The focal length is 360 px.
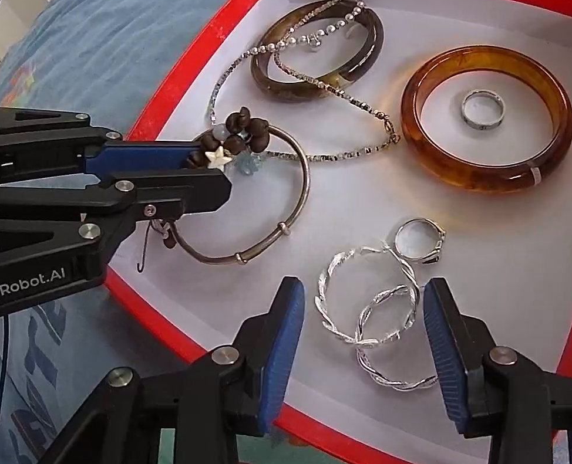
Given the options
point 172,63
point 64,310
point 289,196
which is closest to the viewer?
point 289,196

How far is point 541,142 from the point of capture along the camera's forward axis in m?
0.12

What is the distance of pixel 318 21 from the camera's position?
0.630 feet

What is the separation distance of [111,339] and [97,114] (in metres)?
0.17

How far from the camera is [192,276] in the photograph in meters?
0.17

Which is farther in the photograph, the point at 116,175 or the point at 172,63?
the point at 172,63

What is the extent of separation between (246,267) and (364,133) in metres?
0.08

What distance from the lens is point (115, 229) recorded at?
0.11 metres

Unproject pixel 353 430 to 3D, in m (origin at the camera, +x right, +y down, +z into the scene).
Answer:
(0.021, 0.074, 0.118)

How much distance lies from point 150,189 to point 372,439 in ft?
0.40

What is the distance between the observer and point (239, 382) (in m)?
0.08

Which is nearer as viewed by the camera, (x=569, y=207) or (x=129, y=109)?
(x=569, y=207)

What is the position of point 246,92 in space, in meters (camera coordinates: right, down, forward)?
(-0.024, -0.076, 0.191)

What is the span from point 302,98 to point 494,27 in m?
0.11

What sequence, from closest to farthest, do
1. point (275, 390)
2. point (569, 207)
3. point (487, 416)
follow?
point (487, 416) < point (275, 390) < point (569, 207)

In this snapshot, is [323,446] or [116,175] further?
[116,175]

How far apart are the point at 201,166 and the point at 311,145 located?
52 mm

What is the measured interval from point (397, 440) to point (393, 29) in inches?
7.68

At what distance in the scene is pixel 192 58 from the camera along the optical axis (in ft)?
0.58

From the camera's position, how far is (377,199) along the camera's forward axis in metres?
0.14

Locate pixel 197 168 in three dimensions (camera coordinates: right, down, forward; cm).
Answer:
(-3.6, -2.4, 14.0)

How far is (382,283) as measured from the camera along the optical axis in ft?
0.43

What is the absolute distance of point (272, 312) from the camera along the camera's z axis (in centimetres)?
10.2
